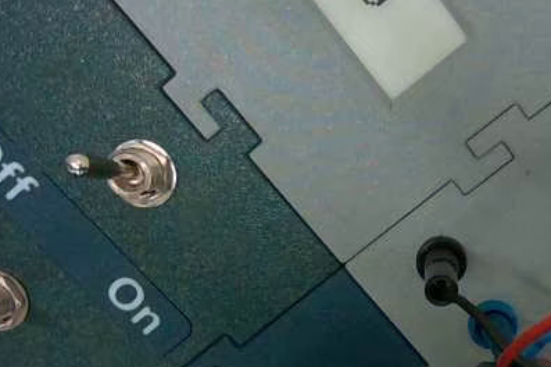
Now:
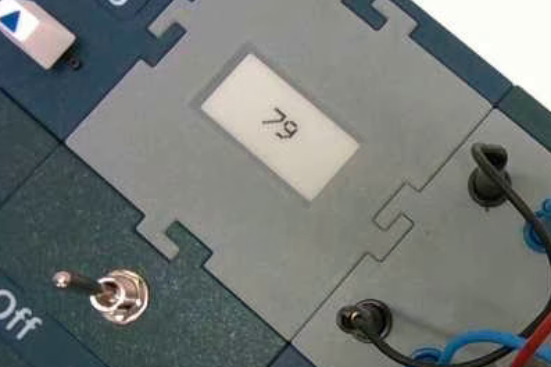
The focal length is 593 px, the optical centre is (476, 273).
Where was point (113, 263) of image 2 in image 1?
[130, 127]
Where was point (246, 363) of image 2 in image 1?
[289, 277]
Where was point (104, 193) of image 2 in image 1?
[121, 29]
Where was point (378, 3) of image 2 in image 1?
out of view
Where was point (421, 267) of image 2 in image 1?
[510, 210]
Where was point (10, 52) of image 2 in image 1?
out of view
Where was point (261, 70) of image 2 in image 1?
out of view
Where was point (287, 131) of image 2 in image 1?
out of view
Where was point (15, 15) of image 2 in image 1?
out of view
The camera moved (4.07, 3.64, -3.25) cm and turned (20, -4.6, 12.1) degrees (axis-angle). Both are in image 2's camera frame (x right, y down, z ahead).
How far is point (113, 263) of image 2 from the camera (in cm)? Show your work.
Same point in image 1: (130, 127)
Lens distortion: small
Without the rotation = (130, 127) rotated by (-20, 4.6, -12.1) degrees = (192, 405)
Parallax in y = 405 - 263 = 142 px
Pixels from centre = 405 - 273 = 132 px
Depth = (focal length × move down - pixels from centre × move ahead) / parallax = (593 × 3.64 - 132 × (-3.25)) / 142 = (2158.52 - (-429)) / 142 = 2587.52 / 142 = 18.2 cm
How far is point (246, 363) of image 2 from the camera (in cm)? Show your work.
Same point in image 1: (289, 277)
Lens distortion: small
Without the rotation = (289, 277) rotated by (-20, 4.6, -12.1) degrees = (356, 527)
Parallax in y = 527 - 363 = 164 px
Pixels from centre = 527 - 273 = 254 px
Depth = (focal length × move down - pixels from centre × move ahead) / parallax = (593 × 3.64 - 254 × (-3.25)) / 164 = (2158.52 - (-825.5)) / 164 = 2984.02 / 164 = 18.2 cm
